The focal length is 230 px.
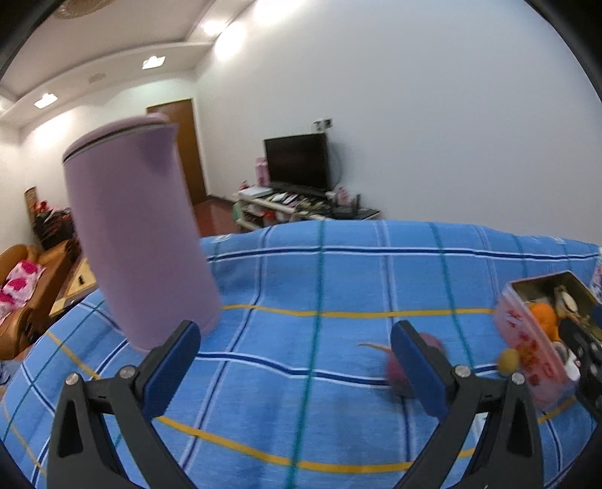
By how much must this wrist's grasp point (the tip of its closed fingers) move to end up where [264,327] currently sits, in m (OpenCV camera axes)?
(-0.031, 0.037, 0.097)

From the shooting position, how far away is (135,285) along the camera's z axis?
0.554 ft

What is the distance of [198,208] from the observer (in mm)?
3817

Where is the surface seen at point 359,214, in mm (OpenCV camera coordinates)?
(424, -285, 1459)

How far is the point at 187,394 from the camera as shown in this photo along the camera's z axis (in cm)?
15.9

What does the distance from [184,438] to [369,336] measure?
19.0 cm

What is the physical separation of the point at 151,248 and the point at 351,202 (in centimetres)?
141.9

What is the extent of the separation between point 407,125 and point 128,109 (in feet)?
13.83

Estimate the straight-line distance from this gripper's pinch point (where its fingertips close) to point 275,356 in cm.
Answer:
8.4

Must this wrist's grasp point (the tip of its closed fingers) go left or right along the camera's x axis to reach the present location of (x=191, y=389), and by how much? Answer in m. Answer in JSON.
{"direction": "left", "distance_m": 0.090}

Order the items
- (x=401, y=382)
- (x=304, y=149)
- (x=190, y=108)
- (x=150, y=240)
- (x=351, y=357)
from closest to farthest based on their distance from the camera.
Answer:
(x=401, y=382) → (x=150, y=240) → (x=351, y=357) → (x=304, y=149) → (x=190, y=108)

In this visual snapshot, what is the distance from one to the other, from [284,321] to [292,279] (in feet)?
0.18

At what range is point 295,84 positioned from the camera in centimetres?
157.8

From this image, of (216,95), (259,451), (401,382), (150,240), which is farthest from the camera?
(216,95)

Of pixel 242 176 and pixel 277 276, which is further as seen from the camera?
pixel 242 176

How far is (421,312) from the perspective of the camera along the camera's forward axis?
0.22m

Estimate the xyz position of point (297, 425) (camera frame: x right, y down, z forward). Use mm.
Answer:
(2, 124, 136)

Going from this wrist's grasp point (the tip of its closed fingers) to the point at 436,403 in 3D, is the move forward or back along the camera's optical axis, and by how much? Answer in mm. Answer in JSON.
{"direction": "back", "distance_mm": 72}

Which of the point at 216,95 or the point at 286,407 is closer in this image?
the point at 286,407

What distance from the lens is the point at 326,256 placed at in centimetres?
27.5

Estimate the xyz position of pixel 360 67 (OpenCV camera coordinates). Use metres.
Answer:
(0.438, -1.272, 1.102)

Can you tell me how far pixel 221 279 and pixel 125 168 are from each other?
0.20 m

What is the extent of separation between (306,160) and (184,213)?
1648 mm

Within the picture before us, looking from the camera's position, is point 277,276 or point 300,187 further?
point 300,187

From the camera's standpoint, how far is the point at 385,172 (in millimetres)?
1353

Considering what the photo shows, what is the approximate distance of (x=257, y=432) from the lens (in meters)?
0.13

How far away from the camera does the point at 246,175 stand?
279.4cm
